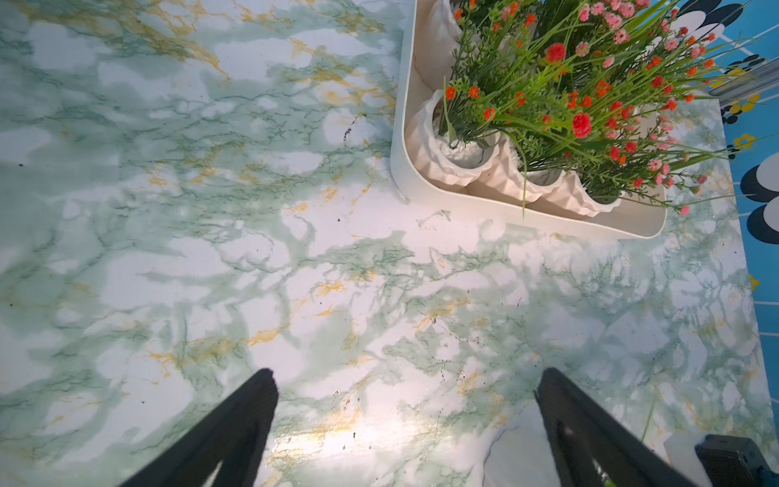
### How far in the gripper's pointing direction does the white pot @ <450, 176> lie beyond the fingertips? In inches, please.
7.6 inches

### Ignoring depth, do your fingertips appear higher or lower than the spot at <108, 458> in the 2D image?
higher

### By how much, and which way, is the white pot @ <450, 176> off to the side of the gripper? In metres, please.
0.046 metres to the right

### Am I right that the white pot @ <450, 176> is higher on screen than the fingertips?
yes

